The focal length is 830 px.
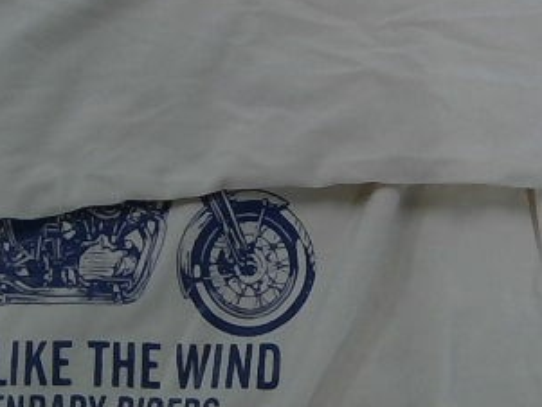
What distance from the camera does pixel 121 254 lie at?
32.7cm

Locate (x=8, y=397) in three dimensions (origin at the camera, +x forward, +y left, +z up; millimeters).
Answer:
(322, 100, -74)

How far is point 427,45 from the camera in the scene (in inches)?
12.74

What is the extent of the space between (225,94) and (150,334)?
0.321ft

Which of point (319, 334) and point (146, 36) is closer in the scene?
point (319, 334)

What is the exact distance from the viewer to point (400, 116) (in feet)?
1.05

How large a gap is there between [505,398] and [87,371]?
15.5 centimetres

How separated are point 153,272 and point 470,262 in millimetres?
120

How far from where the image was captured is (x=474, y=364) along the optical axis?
1.009 feet

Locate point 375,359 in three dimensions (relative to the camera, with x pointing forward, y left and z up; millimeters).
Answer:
(309, -38, -57)

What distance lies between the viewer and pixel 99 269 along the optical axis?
1.072 feet

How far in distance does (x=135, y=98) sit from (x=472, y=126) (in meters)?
0.13

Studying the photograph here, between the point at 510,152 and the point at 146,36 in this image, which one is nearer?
the point at 510,152

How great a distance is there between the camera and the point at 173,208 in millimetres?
328

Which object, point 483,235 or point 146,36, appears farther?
point 146,36

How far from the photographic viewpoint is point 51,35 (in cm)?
34.0

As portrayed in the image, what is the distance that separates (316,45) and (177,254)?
9.9 cm

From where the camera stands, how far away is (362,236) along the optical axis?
0.32m

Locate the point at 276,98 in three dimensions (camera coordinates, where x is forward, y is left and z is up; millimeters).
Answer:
(328, -2, 42)

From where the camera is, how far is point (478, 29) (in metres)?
0.32

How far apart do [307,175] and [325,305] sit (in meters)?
0.05
